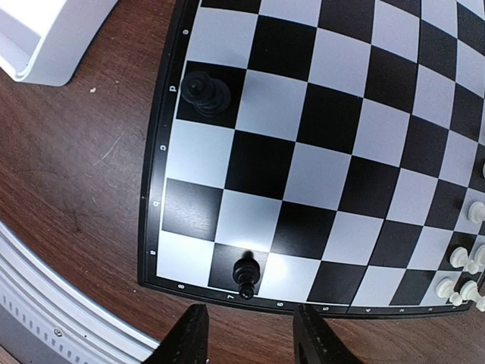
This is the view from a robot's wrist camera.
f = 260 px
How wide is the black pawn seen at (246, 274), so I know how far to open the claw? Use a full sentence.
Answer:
Width-wise, the black pawn seen at (246, 274) comes in at 0.6 inches.
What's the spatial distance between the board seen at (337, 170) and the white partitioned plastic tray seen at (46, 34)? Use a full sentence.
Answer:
The board seen at (337, 170) and the white partitioned plastic tray seen at (46, 34) sit about 7.0 inches from each other.
